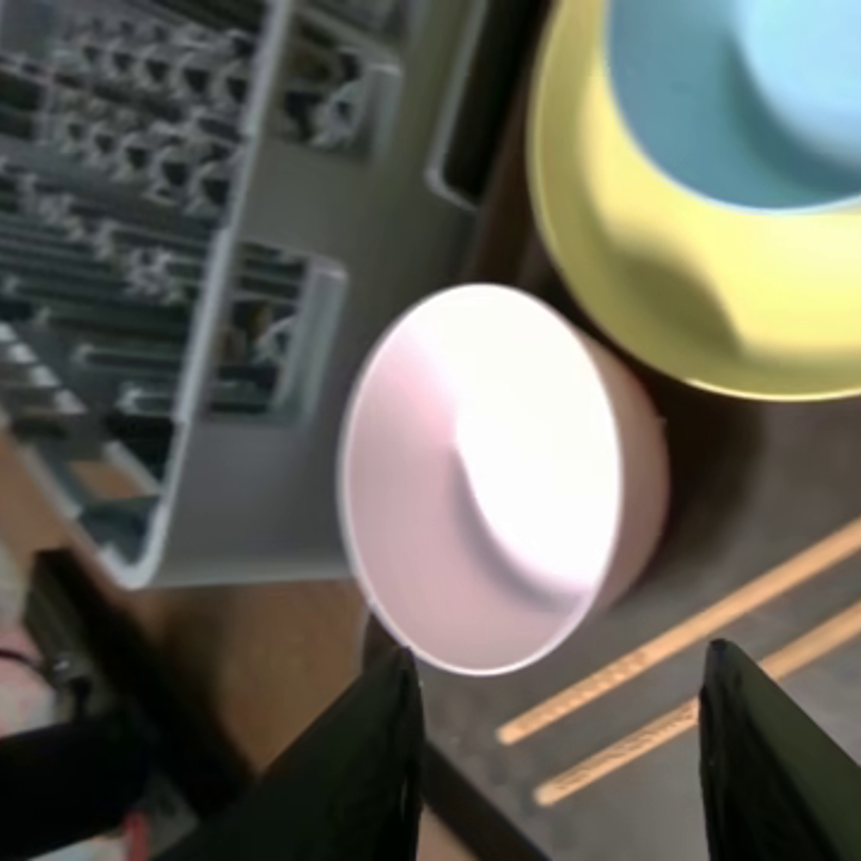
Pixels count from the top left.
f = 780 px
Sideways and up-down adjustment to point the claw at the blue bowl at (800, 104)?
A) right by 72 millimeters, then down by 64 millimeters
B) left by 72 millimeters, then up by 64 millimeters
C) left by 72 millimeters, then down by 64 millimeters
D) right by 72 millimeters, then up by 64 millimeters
D) right by 72 millimeters, then up by 64 millimeters
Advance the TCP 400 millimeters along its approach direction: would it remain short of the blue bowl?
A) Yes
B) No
B) No
